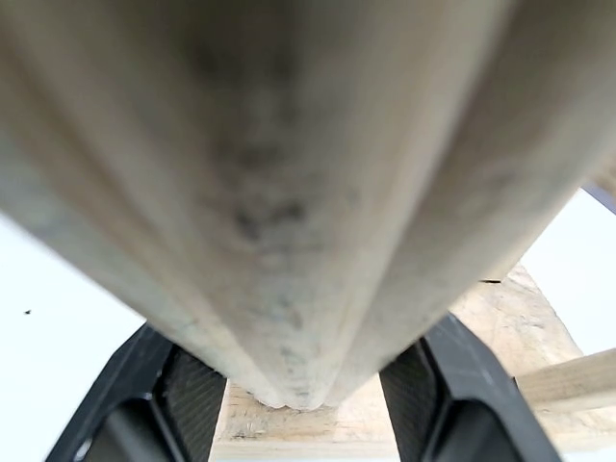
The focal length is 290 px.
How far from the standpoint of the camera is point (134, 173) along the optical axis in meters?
0.035

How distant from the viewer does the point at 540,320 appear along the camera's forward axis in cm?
16.6

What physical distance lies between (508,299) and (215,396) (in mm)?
173

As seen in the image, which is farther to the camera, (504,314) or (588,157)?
(504,314)

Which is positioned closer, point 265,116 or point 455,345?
point 265,116

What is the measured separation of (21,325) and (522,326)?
0.960 feet

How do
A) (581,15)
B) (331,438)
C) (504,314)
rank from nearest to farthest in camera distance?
(581,15) → (331,438) → (504,314)

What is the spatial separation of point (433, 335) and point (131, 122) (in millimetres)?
64

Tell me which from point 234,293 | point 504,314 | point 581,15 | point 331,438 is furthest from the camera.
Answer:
point 504,314

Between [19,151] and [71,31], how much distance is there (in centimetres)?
1.5

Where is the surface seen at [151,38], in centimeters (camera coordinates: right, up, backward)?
(-1.4, 1.9, -2.7)

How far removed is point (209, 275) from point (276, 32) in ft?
0.111

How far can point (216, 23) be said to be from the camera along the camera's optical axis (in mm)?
25

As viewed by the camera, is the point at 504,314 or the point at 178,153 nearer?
the point at 178,153

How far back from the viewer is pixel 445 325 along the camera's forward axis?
0.065 meters

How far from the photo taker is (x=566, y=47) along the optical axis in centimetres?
2.7

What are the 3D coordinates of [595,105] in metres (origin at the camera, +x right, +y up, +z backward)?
(0.030, 0.015, -0.030)

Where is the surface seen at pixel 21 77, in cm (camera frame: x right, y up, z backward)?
(-2.8, 1.7, -2.9)

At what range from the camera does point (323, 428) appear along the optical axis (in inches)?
4.42

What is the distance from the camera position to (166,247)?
0.043m

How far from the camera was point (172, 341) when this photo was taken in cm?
6.3

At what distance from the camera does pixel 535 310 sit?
0.171m

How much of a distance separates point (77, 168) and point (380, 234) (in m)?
0.038
